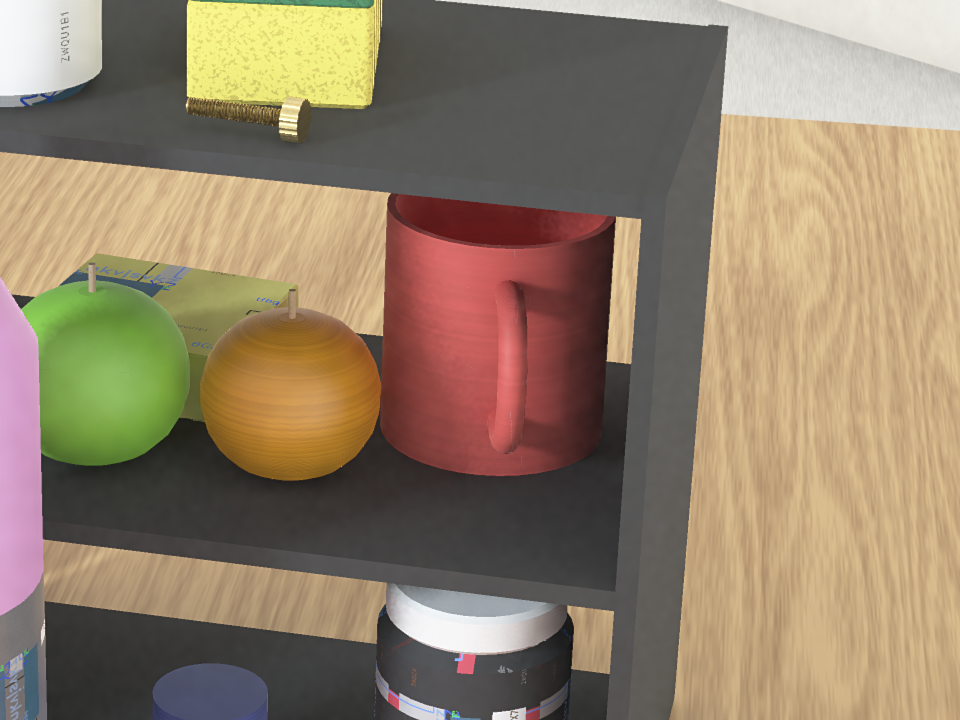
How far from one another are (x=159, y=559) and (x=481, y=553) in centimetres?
32.7

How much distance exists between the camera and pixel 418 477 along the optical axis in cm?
100.5

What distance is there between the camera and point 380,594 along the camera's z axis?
122.8 cm

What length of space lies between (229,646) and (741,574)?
0.779 feet

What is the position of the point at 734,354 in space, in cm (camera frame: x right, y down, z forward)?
(13.2, -0.3, 148.0)

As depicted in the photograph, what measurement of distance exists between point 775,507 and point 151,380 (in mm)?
430

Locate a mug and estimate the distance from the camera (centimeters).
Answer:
(494, 334), 98.6 centimeters

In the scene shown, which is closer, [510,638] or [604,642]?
[510,638]

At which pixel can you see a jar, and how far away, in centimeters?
[471, 657], 99.2 centimeters

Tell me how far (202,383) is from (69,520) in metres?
0.067

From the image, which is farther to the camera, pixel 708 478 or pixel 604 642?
pixel 708 478

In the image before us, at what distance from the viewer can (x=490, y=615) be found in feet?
3.240

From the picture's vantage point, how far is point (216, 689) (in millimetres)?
1048

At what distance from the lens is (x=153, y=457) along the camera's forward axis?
1010 mm

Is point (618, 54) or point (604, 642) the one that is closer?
point (618, 54)

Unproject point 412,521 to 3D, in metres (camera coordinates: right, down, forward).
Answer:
(-0.023, 0.055, 0.973)

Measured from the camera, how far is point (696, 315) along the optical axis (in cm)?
104.7

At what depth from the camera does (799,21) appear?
14.460ft

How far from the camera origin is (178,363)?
3.237 feet
